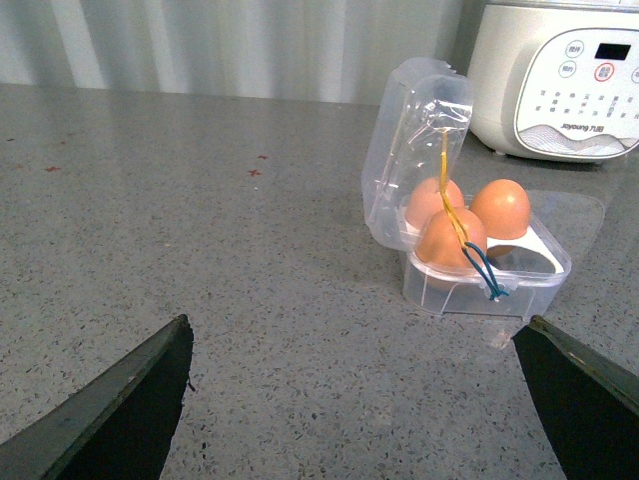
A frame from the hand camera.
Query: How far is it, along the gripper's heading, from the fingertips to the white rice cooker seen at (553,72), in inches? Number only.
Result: 14.7
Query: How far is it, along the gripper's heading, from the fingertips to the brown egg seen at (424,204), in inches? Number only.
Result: 6.4
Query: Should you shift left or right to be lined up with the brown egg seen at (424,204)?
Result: right
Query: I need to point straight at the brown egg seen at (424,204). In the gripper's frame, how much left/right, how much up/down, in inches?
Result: right by 2.4 and down by 1.5
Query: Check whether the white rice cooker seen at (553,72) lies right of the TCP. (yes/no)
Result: Yes.
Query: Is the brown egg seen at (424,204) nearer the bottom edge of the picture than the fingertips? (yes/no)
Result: No.
